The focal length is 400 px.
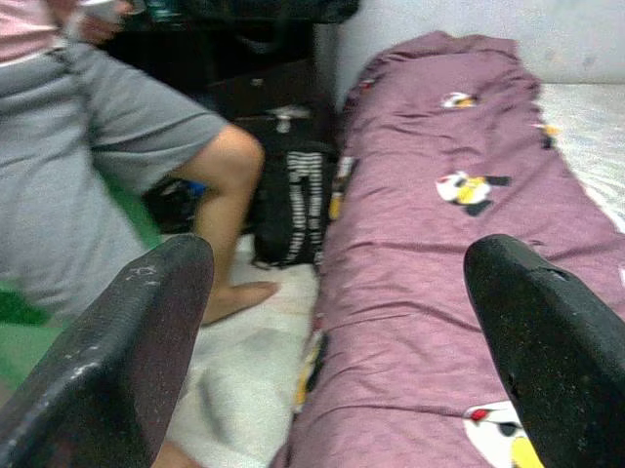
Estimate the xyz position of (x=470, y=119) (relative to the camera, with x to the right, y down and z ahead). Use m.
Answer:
(0.377, -0.279, 0.969)

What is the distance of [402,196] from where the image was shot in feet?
2.43

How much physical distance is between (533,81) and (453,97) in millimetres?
251

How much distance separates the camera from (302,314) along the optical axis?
3.509 feet

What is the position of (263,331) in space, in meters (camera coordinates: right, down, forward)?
(-0.136, 0.254, 1.033)

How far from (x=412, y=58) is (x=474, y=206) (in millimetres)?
707

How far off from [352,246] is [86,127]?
46.6 cm

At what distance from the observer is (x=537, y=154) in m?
0.83

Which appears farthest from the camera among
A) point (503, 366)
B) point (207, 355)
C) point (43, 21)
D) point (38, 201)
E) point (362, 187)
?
point (207, 355)

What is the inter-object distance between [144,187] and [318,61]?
56.3 centimetres

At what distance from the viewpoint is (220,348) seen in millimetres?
1001

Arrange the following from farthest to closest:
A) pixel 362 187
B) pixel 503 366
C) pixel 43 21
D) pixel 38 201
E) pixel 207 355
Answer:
pixel 207 355
pixel 362 187
pixel 43 21
pixel 38 201
pixel 503 366

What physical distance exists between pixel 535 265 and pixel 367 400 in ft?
1.29

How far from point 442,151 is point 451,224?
248 mm

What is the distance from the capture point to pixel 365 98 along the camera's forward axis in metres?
1.15

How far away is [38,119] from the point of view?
21.02 inches

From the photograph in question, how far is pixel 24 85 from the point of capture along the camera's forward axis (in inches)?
20.92

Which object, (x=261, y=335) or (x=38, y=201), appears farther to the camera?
(x=261, y=335)

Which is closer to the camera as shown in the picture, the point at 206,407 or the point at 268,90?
the point at 206,407

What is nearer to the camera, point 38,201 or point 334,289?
point 38,201

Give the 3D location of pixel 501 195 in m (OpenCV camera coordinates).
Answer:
(0.334, -0.069, 0.714)

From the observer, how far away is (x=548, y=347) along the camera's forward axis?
68 millimetres

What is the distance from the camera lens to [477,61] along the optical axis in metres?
1.17
